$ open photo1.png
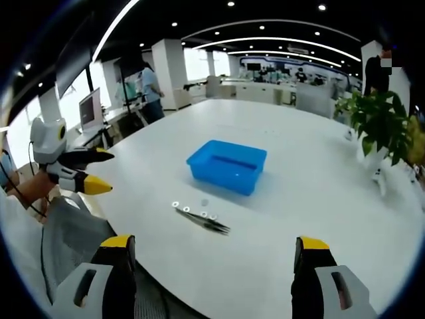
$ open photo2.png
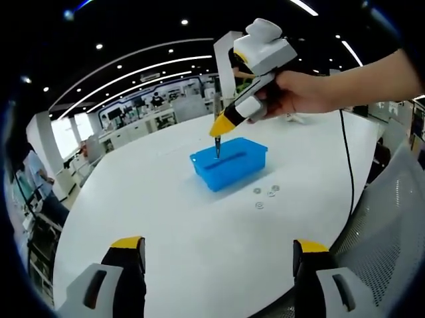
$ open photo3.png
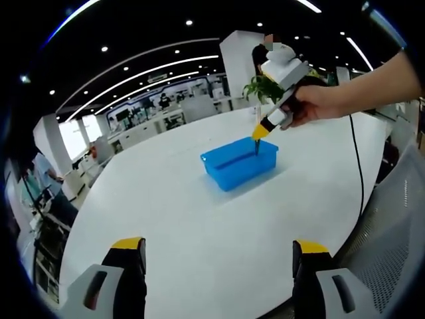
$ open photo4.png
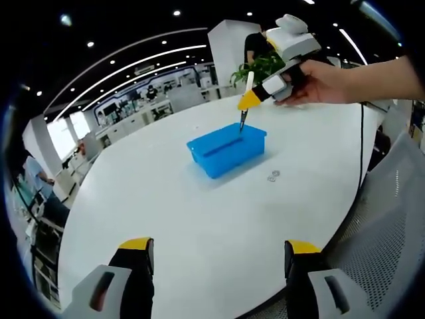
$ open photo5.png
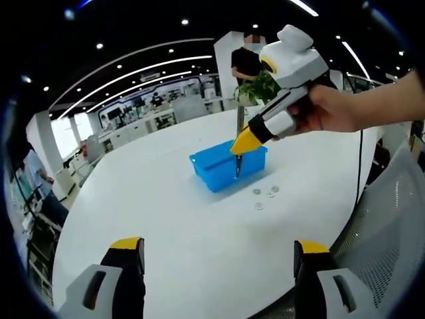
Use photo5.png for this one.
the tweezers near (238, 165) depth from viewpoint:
0.217 m.
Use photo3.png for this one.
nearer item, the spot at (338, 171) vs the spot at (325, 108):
The spot at (325, 108).
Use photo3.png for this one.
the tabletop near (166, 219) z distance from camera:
0.267 m.
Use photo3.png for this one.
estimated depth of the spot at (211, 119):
0.996 m.
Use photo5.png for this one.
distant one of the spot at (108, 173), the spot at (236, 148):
The spot at (108, 173).
